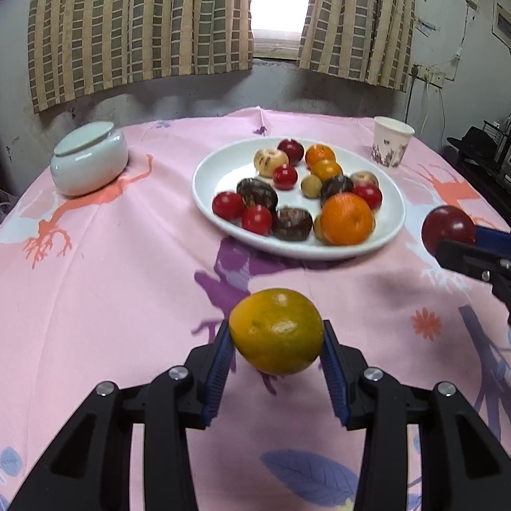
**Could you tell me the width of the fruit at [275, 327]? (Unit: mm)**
36 mm wide.

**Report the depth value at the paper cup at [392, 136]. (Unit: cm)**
Around 33.7 cm.

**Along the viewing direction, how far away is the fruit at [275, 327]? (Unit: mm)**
Approximately 94 mm.

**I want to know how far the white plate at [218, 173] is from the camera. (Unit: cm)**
Estimated at 30.7 cm.

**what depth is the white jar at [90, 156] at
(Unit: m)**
It's roughly 0.265 m from the lens.

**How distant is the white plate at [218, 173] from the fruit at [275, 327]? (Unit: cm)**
It's about 26.4 cm.

